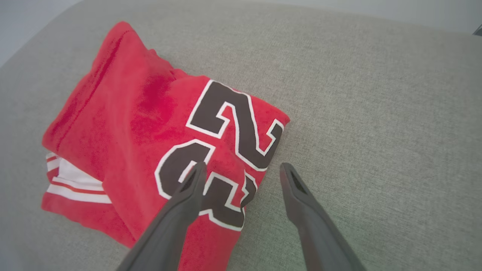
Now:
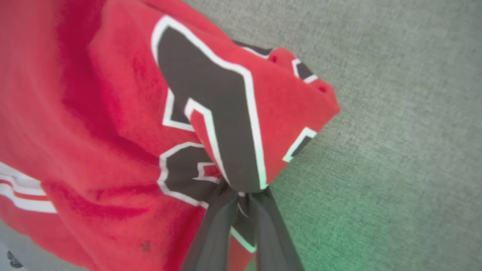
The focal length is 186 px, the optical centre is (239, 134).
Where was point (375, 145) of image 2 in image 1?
[319, 149]
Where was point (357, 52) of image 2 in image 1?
[303, 106]
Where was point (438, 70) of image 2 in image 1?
[345, 112]
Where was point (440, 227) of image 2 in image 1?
[365, 192]
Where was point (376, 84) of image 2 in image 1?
[314, 120]
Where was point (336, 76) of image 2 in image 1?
[294, 117]
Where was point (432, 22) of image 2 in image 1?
[338, 91]
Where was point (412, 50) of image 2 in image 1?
[330, 104]
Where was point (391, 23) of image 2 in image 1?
[318, 93]
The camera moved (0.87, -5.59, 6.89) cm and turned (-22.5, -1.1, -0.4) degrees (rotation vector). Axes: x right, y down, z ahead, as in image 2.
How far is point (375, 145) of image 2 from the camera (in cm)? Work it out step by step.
Same point in image 1: (319, 149)
Lens distortion: small
Without the rotation = (319, 149) rotated by (22.5, 1.1, 0.4) degrees = (327, 74)
Shift in y = 74 - 145 = -71 px
Pixels from centre = 74 - 134 = -60 px
Depth = (focal length * move down - pixels from centre * move ahead) / shift = (186 * (-5.59) - (-60) * 6.89) / (-71) = (-1039.74 - (-413.4)) / (-71) = -626.34 / (-71) = 8.8 cm
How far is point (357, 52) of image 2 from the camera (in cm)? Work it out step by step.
Same point in image 1: (303, 106)
Lens distortion: small
Without the rotation = (303, 106) rotated by (22.5, 1.1, 0.4) degrees = (318, 22)
Shift in x = 318 - 357 = -39 px
Pixels from centre = 318 - 239 = 79 px
Depth = (focal length * move right - pixels from centre * move ahead) / shift = (186 * 0.87 - 79 * 6.89) / (-39) = (161.82 - 544.31) / (-39) = -382.49 / (-39) = 9.8 cm
